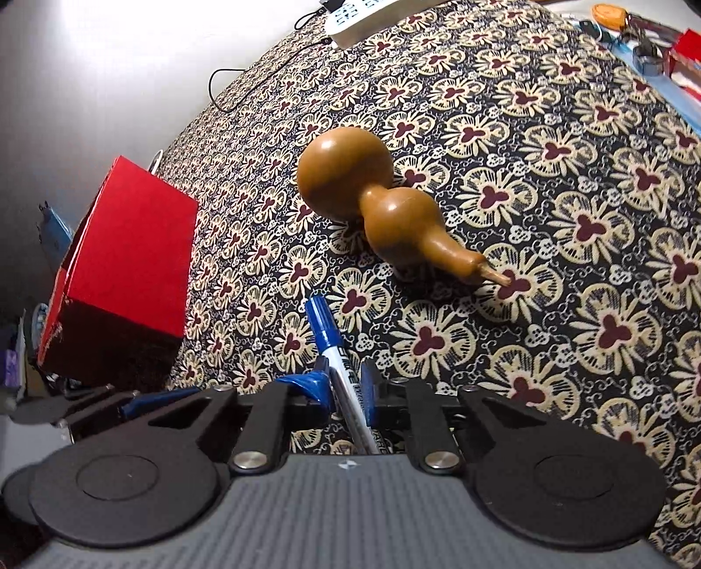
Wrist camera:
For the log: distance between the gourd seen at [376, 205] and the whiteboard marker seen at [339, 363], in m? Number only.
0.076

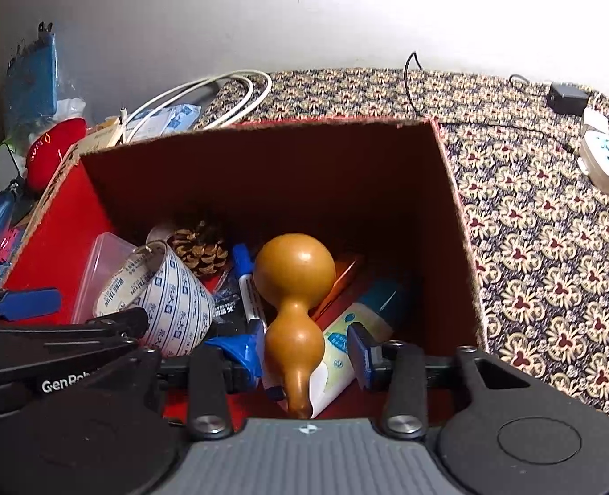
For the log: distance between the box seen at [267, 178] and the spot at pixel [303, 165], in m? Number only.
0.030

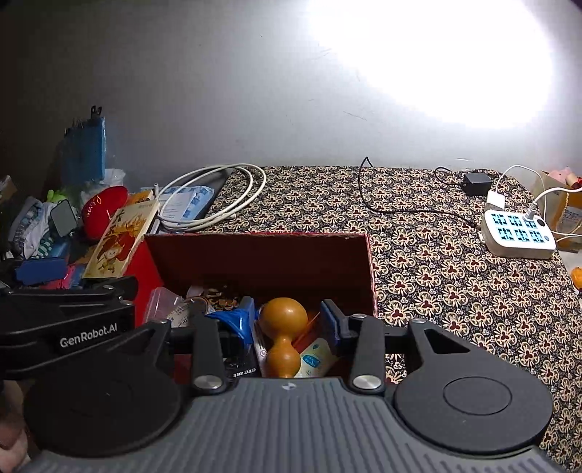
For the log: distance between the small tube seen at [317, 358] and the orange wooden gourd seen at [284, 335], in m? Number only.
0.049

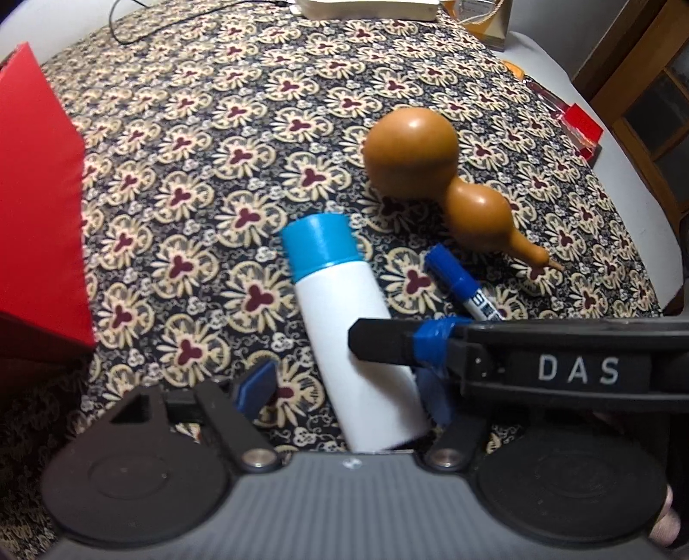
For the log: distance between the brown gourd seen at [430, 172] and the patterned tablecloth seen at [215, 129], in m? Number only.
0.160

